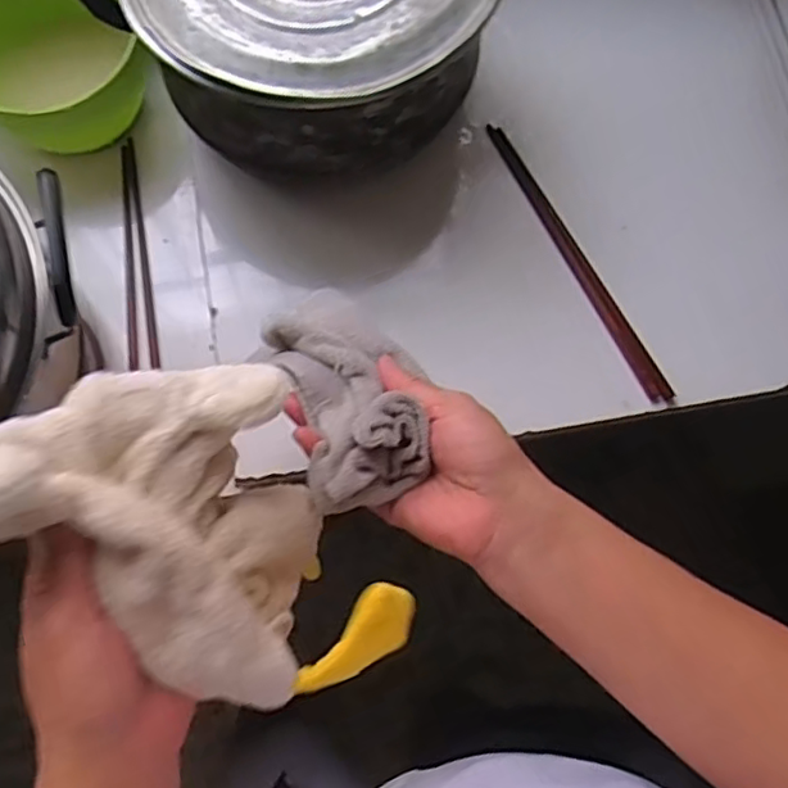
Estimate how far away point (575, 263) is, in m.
0.547
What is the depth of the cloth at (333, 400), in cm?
38.7
